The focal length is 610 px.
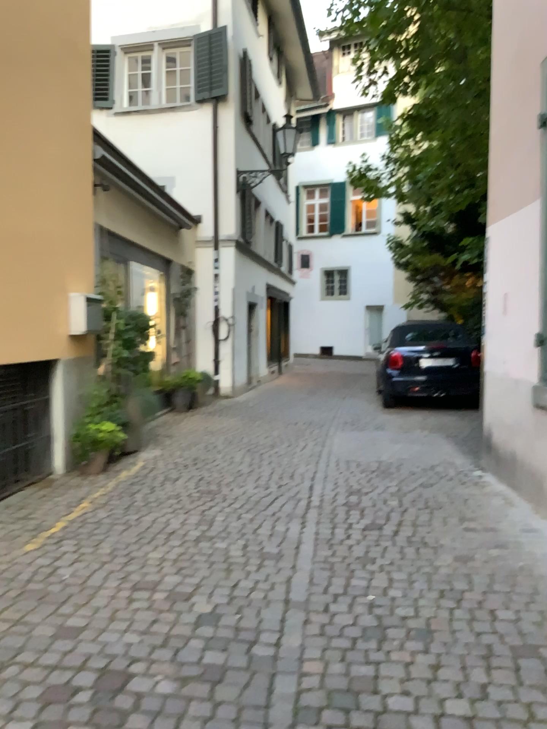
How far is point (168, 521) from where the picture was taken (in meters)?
3.94

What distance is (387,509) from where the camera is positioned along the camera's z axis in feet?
13.8

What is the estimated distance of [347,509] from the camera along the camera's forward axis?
424 cm

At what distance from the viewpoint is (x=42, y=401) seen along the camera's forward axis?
15.7 feet

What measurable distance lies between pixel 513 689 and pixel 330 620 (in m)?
0.78

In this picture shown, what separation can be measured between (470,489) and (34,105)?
4.31m

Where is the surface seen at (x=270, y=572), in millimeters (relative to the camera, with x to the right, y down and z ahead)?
(-9, 1123, 3174)

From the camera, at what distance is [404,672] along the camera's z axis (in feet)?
7.41

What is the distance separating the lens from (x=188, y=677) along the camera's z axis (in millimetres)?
2221

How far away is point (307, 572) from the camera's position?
3.18 metres

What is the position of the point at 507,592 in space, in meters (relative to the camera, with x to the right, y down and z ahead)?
(1.12, 1.13, 2.91)

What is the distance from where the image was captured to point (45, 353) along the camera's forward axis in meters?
4.68

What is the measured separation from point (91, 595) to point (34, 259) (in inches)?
103

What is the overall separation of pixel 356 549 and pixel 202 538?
0.91 metres

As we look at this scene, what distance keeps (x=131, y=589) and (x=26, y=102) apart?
11.2ft

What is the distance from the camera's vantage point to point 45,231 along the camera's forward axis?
4656 mm

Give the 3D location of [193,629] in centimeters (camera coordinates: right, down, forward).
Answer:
(-33, 115, 257)
